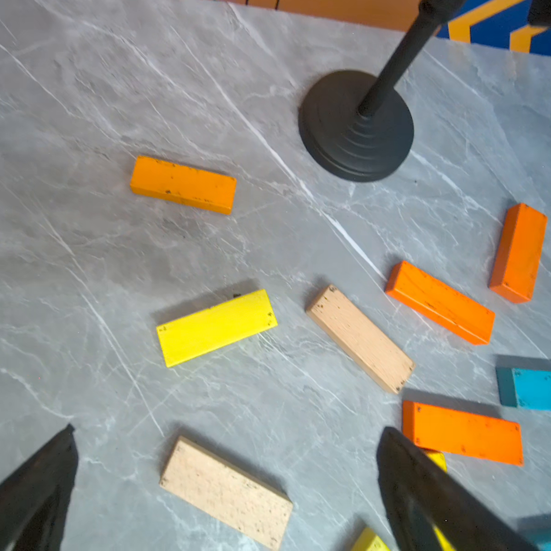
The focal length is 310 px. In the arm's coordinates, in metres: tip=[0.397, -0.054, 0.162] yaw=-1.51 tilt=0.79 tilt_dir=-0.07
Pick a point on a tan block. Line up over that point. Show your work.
Tan block: at (226, 491)
Spot straight below the gripper: (206, 404)
Error right in the picture: about 0.014 m
Error up in the picture: about -0.050 m
Picture right, in the arm's axes = (cos(yaw), sin(yaw)) = (cos(-1.51), sin(-1.51)) = (0.061, -0.998)
Picture up, in the arm's axes = (-sin(yaw), cos(yaw)) = (0.998, 0.061)
Move = error right * picture right + error up * picture up = 0.014 * (0.061, -0.998) + (-0.050) * (0.998, 0.061) = (-0.049, -0.017) m
Target = tip + move = (0.397, -0.054) + (-0.049, -0.017) = (0.348, -0.071) m
Length of the move = sqrt((-0.049)^2 + (-0.017)^2) = 0.052 m
Already lined up (within 0.02 m)? 0.052 >= 0.02, so no
